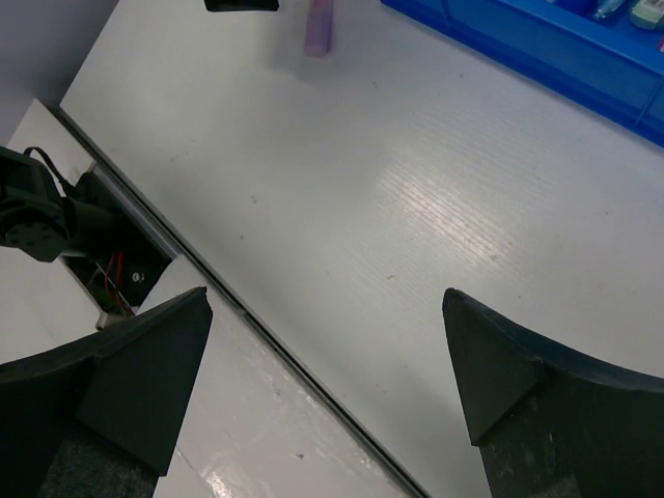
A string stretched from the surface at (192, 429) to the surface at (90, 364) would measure 36 cm.
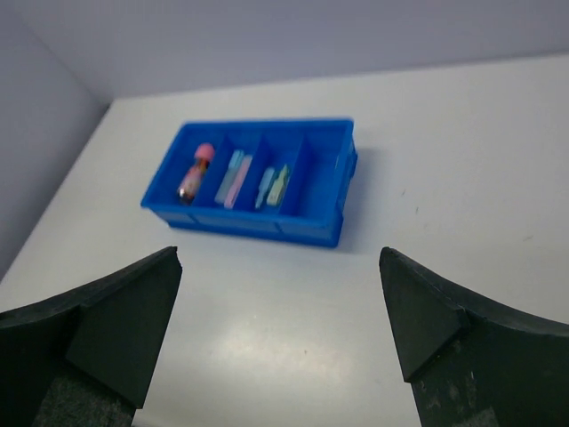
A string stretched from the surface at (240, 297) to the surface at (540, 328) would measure 51 cm.
